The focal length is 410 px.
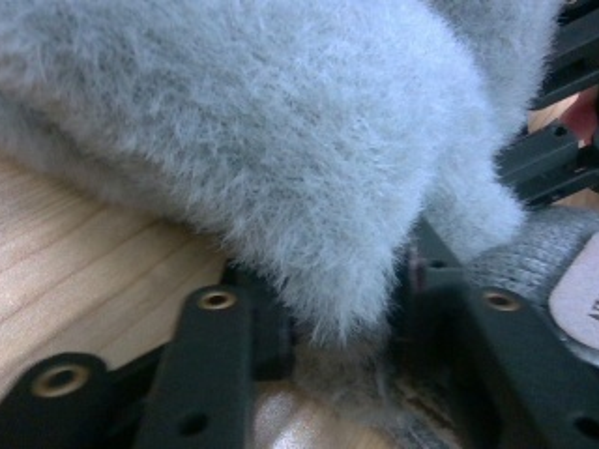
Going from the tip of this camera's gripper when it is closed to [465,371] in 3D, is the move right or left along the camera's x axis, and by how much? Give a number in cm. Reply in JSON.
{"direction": "right", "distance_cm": 2.0}

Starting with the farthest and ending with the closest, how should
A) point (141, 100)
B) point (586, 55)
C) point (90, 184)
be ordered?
point (586, 55), point (90, 184), point (141, 100)

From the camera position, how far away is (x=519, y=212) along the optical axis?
0.100 m

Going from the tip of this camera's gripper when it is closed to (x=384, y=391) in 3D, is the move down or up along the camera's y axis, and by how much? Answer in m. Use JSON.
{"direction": "down", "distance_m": 0.029}

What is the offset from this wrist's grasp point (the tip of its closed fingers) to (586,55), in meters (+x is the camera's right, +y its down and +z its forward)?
(0.082, -0.061, 0.015)

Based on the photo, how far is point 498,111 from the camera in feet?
0.325

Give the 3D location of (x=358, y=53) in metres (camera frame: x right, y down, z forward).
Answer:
(0.011, -0.033, 0.078)

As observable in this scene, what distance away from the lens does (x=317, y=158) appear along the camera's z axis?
0.077 meters

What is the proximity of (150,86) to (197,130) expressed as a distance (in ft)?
0.035

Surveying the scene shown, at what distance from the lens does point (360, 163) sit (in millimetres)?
79

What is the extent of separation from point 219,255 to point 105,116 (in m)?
0.047

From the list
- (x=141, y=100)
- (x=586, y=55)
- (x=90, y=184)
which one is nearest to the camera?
(x=141, y=100)

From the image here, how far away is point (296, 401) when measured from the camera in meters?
0.092

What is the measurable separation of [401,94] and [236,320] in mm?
57

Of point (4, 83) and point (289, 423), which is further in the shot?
point (289, 423)

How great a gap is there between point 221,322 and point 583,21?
14.1 centimetres

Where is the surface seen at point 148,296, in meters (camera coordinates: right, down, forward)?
(-0.037, 0.018, 0.099)

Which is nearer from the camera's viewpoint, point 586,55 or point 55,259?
point 55,259

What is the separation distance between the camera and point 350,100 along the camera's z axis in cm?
7.8

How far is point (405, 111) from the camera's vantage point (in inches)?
3.38

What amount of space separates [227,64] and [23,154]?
0.051 metres

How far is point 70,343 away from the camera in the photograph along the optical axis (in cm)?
8.9

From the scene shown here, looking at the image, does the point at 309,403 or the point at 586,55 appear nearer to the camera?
the point at 309,403

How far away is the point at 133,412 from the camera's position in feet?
0.199

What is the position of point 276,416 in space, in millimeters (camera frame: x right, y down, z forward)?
(-6, 47, 98)

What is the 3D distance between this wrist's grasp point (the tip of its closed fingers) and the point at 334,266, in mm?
33

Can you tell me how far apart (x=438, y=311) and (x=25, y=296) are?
0.088 m
